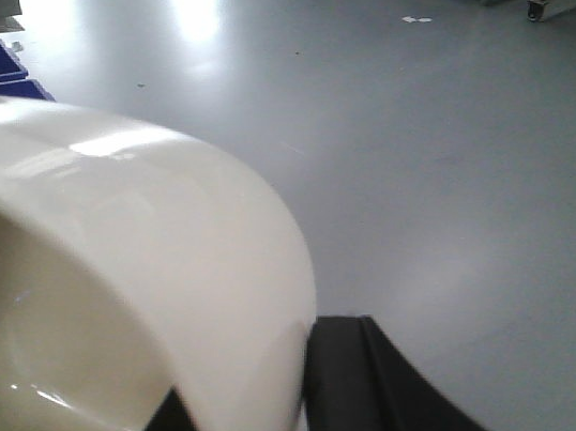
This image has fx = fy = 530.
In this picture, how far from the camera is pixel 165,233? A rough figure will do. 0.1 m
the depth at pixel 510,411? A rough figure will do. 1.1 m
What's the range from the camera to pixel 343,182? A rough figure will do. 1.7 m
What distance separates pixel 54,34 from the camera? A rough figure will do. 2.7 m
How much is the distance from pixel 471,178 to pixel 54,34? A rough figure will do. 2.1 m
